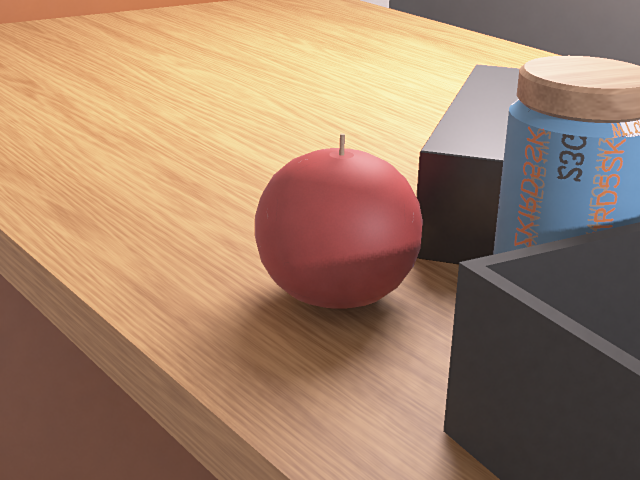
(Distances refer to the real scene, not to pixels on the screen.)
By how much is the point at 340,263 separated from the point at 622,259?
12.5 centimetres

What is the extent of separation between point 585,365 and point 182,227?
0.318m

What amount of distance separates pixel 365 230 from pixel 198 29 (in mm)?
664

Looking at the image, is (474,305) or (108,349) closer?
(474,305)

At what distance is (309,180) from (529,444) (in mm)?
170

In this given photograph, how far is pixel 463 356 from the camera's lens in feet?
1.341

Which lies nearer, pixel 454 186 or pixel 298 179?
pixel 298 179

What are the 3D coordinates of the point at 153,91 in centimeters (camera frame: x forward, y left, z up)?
(87.7, 13.7, 12.2)

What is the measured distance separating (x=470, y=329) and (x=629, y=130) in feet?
0.394

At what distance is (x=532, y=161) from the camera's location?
464 millimetres

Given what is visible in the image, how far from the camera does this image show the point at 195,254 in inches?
22.88

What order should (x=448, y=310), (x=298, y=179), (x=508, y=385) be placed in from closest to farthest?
(x=508, y=385)
(x=298, y=179)
(x=448, y=310)

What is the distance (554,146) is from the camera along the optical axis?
1.493 feet

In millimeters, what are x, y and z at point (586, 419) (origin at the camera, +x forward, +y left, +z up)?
(353, -88, -59)

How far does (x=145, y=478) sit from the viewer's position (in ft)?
4.644

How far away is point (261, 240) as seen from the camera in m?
0.507

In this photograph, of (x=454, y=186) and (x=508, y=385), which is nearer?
(x=508, y=385)

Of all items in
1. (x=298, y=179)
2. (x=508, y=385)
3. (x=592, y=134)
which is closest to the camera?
(x=508, y=385)

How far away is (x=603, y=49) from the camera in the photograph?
115.2cm

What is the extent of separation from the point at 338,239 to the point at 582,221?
10.8cm

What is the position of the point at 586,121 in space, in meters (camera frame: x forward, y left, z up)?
(0.450, -0.113, 0.050)

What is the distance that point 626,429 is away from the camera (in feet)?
1.105

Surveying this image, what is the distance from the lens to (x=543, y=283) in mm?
418
